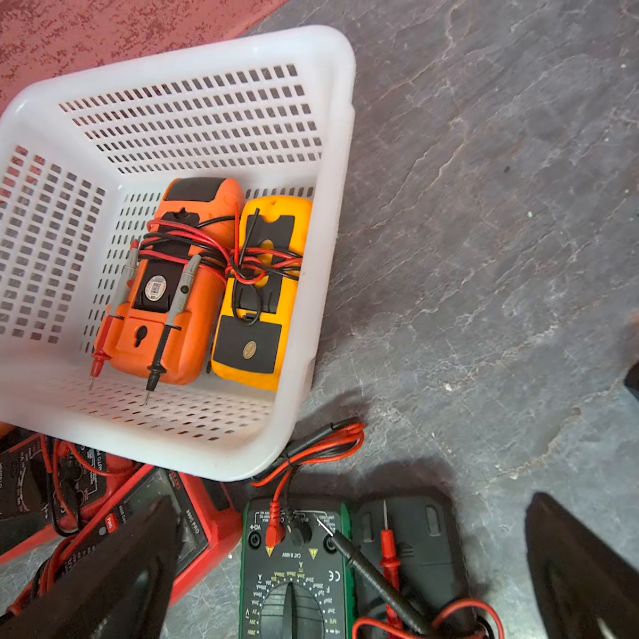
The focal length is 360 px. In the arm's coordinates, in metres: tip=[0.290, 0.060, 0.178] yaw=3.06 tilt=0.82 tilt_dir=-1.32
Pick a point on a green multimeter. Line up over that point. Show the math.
Green multimeter: pixel (295, 575)
Where the gripper would land: (427, 466)
Error right in the picture ≈ -0.089 m
Error up in the picture ≈ -0.065 m
Picture right, in the arm's axes = (cos(yaw), sin(yaw)) = (cos(3.06), sin(3.06)) = (-0.997, 0.082)
Picture up, in the arm's axes = (-sin(yaw), cos(yaw)) = (-0.082, -0.997)
Move = error right × picture right + error up × picture up = -0.089 × (-0.997, 0.082) + (-0.065) × (-0.082, -0.997) = (0.094, 0.058) m
Goal = tip + move = (0.290, 0.060) + (0.094, 0.058) = (0.384, 0.118) m
Length of the move = √(0.094² + 0.058²) = 0.110 m
Lined up before the move (within 0.02 m)? 0.110 ≥ 0.02, so no
